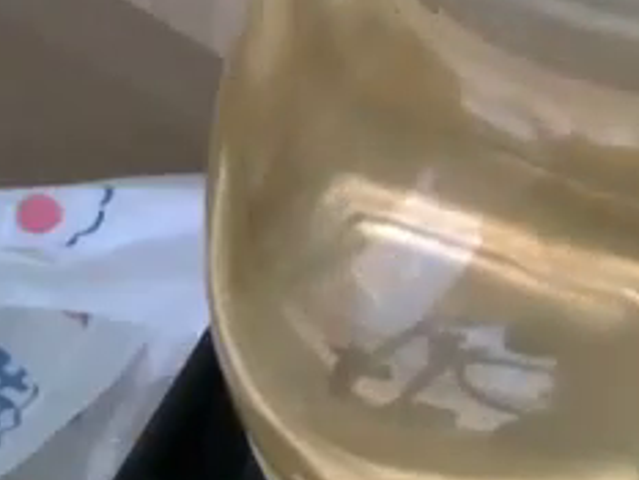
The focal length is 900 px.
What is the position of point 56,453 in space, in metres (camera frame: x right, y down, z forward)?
(-0.106, 0.089, 0.387)

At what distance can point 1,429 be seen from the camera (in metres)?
0.360

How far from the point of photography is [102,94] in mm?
541

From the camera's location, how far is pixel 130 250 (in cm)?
34.8

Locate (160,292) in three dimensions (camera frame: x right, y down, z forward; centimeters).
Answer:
(-6.0, 2.1, 36.5)

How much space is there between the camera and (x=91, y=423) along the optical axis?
15.58 inches

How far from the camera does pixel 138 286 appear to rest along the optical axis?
0.359 meters

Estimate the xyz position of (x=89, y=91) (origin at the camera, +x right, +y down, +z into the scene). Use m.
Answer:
(-0.128, -0.085, 0.541)

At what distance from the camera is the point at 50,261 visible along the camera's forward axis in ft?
1.091

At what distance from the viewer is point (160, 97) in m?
0.548

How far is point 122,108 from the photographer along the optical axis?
1.755ft

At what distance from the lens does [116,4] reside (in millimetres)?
583
